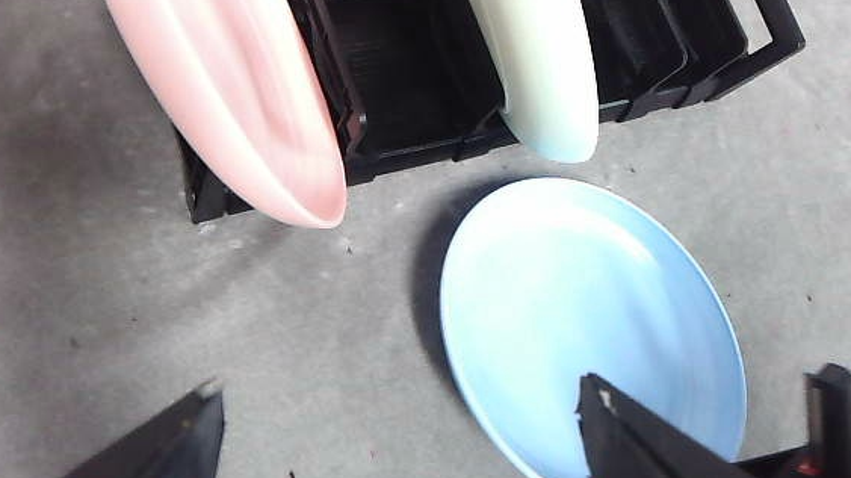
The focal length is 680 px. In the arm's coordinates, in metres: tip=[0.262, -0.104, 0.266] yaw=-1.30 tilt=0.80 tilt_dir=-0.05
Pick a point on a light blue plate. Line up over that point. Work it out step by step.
Light blue plate: at (588, 309)
Where the gripper would land: (254, 475)
Gap right in the picture ≈ 0.201 m
Gap up in the picture ≈ 0.103 m
Picture right, in the arm's axes = (cos(yaw), sin(yaw)) = (cos(-1.30), sin(-1.30)) = (0.267, -0.964)
Picture up, in the arm's axes = (-sin(yaw), cos(yaw)) = (0.964, 0.267)
Move = gap right * picture right + gap up * picture up = 0.201 * (0.267, -0.964) + 0.103 * (0.964, 0.267) = (0.153, -0.166) m
Goal = tip + move = (0.262, -0.104) + (0.153, -0.166) = (0.415, -0.270) m
Distance to move = sqrt(0.153^2 + (-0.166)^2) = 0.226 m
Lined up already (within 0.02 m)? 0.226 >= 0.02, so no
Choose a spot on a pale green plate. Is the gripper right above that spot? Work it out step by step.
Pale green plate: at (513, 6)
Where the gripper would land: (254, 475)
Gap right in the picture ≈ 0.072 m
Gap up in the picture ≈ 0.172 m
Picture right, in the arm's axes = (cos(yaw), sin(yaw)) = (cos(-1.30), sin(-1.30)) = (0.267, -0.964)
Picture up, in the arm's axes = (-sin(yaw), cos(yaw)) = (0.964, 0.267)
Move = gap right * picture right + gap up * picture up = 0.072 * (0.267, -0.964) + 0.172 * (0.964, 0.267) = (0.185, -0.023) m
Goal = tip + move = (0.262, -0.104) + (0.185, -0.023) = (0.447, -0.127) m
Distance to move = sqrt(0.185^2 + (-0.023)^2) = 0.186 m
Lined up (within 0.02 m)? 0.186 >= 0.02, so no
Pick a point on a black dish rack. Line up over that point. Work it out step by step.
Black dish rack: at (407, 67)
Where the gripper would land: (254, 475)
Gap right in the picture ≈ 0.071 m
Gap up in the picture ≈ 0.239 m
Picture right, in the arm's axes = (cos(yaw), sin(yaw)) = (cos(-1.30), sin(-1.30)) = (0.267, -0.964)
Picture up, in the arm's axes = (-sin(yaw), cos(yaw)) = (0.964, 0.267)
Move = gap right * picture right + gap up * picture up = 0.071 * (0.267, -0.964) + 0.239 * (0.964, 0.267) = (0.249, -0.005) m
Goal = tip + move = (0.262, -0.104) + (0.249, -0.005) = (0.511, -0.109) m
Distance to move = sqrt(0.249^2 + (-0.005)^2) = 0.249 m
Lined up already (within 0.02 m)? 0.249 >= 0.02, so no
